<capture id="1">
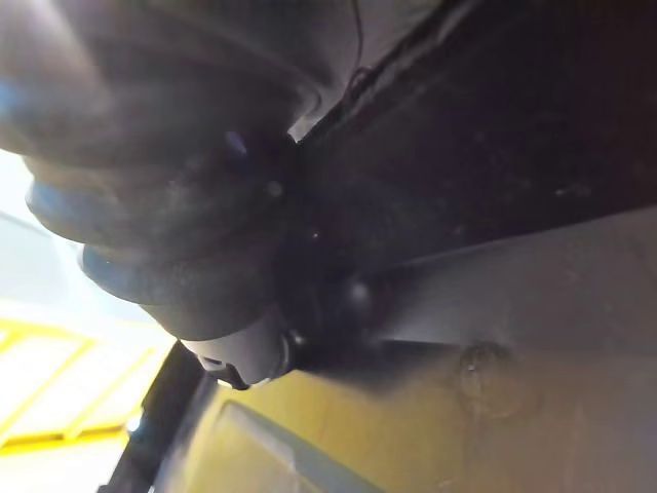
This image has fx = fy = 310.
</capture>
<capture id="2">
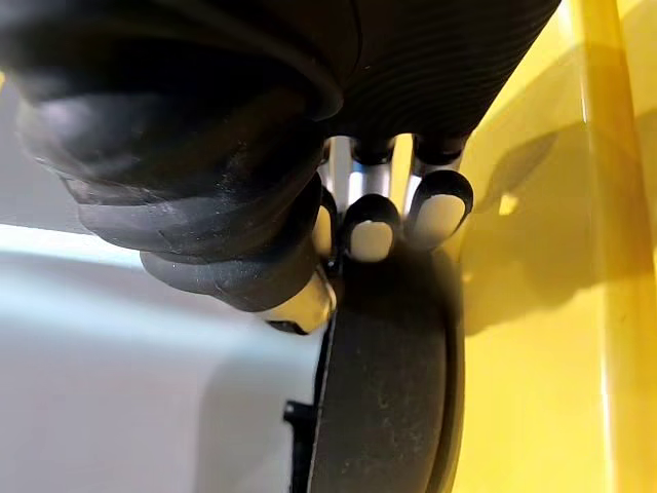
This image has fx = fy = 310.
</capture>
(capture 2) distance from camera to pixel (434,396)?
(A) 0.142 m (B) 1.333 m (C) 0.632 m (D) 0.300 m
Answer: (A) 0.142 m
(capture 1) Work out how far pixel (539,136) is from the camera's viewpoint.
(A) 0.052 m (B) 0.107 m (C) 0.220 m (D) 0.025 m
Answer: (A) 0.052 m
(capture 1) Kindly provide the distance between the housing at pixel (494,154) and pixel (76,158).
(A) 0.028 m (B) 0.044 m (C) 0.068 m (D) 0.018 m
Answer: (C) 0.068 m
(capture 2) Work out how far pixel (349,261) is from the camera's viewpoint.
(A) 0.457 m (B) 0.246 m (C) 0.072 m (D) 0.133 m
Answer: (D) 0.133 m
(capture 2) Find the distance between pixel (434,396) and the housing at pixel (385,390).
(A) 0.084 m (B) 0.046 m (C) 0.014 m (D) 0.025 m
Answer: (D) 0.025 m
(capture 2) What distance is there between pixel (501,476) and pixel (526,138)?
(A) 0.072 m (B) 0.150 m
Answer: (B) 0.150 m
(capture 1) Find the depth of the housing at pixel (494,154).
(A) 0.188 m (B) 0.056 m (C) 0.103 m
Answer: (B) 0.056 m
